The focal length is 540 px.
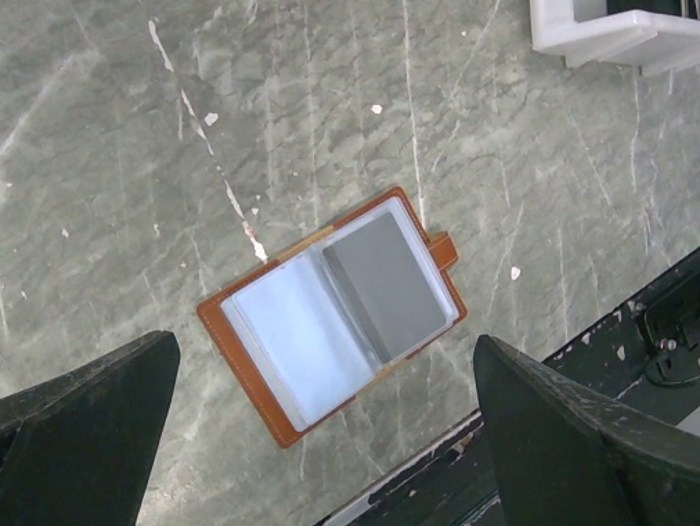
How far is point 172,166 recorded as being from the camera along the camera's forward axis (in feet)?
1.033

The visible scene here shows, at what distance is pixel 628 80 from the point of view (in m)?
0.472

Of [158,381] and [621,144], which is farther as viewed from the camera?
[621,144]

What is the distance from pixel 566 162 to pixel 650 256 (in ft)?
0.398

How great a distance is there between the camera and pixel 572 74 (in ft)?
1.459

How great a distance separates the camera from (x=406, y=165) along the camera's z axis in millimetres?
378

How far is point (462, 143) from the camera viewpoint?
15.65 inches

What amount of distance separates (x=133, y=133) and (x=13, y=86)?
0.063 meters

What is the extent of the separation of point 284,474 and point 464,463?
0.133 meters

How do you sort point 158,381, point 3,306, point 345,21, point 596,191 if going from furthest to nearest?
1. point 596,191
2. point 345,21
3. point 3,306
4. point 158,381

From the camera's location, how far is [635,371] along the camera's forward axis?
0.455m

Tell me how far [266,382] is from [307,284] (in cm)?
6.4

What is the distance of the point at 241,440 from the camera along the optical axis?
32.2 cm

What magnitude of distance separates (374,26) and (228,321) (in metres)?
0.221

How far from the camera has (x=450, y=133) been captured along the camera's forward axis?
0.394 metres

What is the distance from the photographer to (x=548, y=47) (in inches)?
15.87

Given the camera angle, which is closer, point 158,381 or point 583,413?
point 583,413

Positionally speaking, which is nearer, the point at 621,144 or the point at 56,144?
the point at 56,144

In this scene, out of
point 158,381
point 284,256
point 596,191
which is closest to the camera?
point 158,381

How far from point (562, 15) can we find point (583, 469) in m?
0.383

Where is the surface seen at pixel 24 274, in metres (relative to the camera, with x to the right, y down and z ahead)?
(-0.171, 0.006, 0.281)

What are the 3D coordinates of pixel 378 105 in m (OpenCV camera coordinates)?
(0.019, -0.106, 0.371)

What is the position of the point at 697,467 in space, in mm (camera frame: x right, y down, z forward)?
(42, 25, 64)
